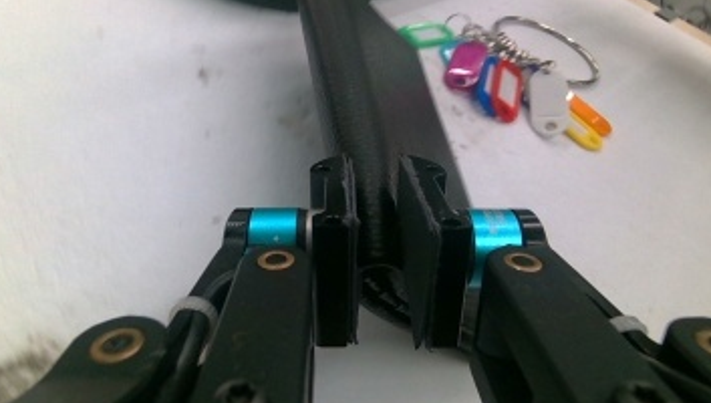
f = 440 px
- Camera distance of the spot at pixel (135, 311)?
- 13.6 cm
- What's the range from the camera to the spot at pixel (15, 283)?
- 13.0 cm
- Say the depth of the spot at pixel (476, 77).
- 27.2 cm
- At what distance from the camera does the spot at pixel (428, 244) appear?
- 8.5 cm
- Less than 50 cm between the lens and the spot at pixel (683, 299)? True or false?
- true
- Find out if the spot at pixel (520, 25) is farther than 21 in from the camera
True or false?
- false
